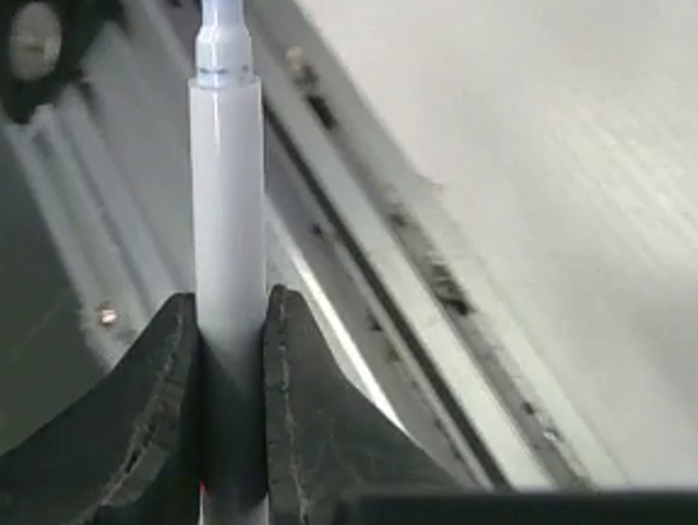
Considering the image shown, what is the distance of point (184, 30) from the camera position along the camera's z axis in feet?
0.946

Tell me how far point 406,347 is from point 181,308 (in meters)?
0.112

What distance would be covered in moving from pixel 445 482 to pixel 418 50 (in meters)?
0.168

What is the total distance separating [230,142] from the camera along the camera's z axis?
11.8cm

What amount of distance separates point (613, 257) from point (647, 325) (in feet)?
0.050

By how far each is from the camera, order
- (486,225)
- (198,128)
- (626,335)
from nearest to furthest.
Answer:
(198,128) → (626,335) → (486,225)

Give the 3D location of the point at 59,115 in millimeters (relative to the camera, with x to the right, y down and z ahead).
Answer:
(-103, -52, 333)

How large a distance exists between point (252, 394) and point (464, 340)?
131 millimetres

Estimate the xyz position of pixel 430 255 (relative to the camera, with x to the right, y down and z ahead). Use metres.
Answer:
(0.019, -0.002, 0.233)

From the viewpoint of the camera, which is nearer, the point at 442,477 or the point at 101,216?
the point at 442,477

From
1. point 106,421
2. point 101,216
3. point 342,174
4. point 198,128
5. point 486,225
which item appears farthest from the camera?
point 101,216

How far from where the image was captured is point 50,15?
0.327 meters

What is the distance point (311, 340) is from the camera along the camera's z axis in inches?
4.74

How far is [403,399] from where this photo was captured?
0.780ft

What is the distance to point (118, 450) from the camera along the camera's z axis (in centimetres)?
8.6

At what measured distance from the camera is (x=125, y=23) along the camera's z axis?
305 mm

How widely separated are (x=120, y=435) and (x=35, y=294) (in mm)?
277

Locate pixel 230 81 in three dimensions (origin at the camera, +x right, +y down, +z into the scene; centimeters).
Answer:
(-1.5, -2.2, 11.7)

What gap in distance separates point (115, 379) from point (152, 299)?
19.5cm

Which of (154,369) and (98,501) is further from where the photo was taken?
(154,369)

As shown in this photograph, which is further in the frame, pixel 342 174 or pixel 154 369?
pixel 342 174

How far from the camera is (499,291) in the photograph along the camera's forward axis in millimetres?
221

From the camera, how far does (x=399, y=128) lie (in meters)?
0.239
